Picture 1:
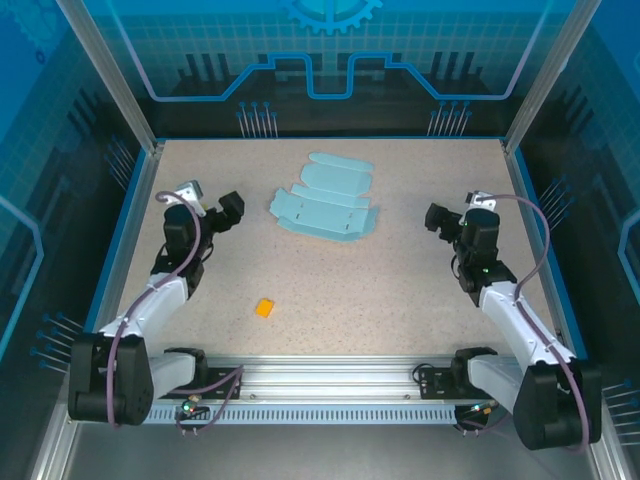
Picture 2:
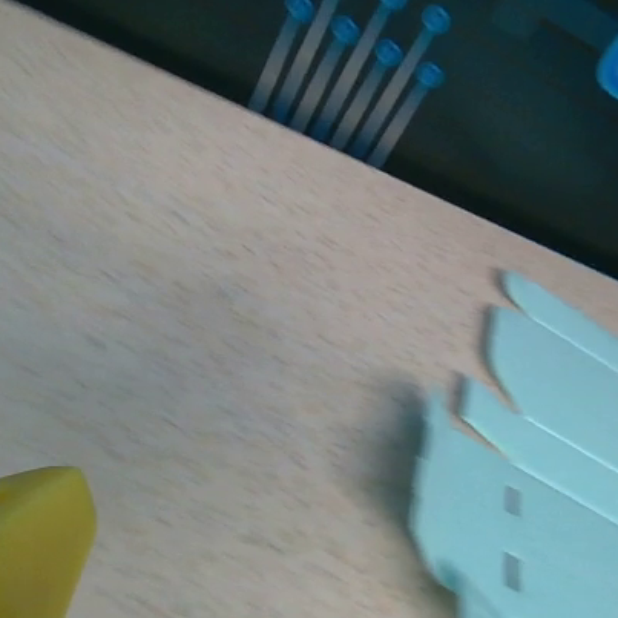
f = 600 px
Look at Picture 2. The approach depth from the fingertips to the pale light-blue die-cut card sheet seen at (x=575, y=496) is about 8.3 inches.
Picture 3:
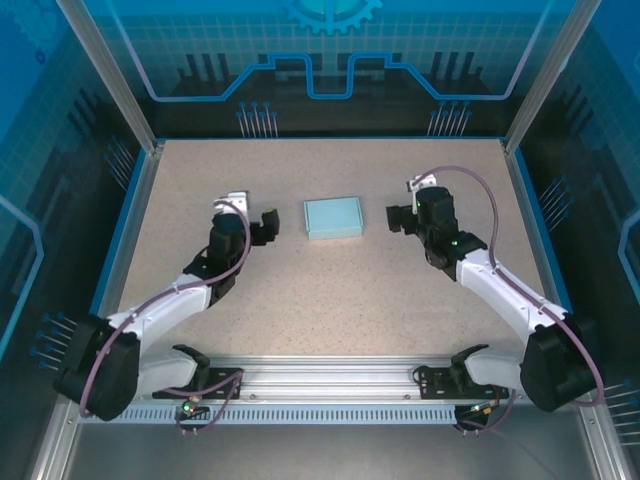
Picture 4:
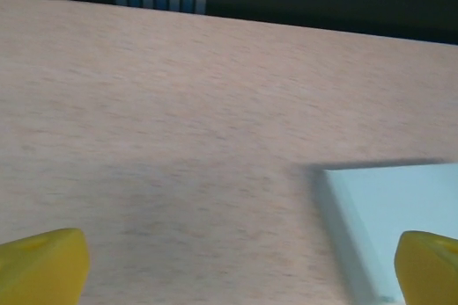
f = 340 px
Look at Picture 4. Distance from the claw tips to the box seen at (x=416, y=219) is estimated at 8.9 inches.
